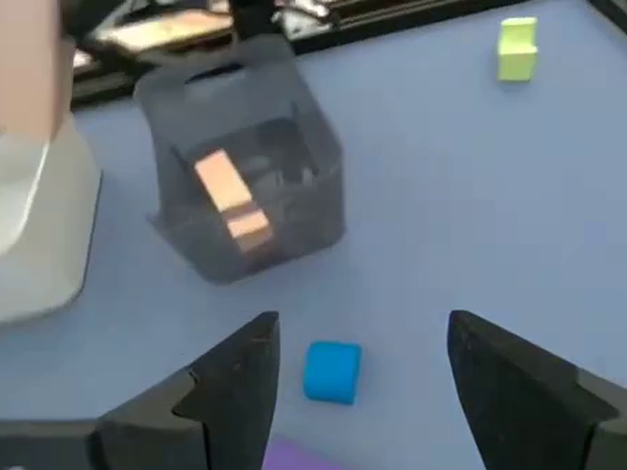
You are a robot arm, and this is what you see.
### 1.6 centimeters of clearance, enough for the blue cube?
A: No
B: Yes
A

### Estimate the camera's range to the blue cube.
A: 41.3 centimeters
B: 27.3 centimeters
B

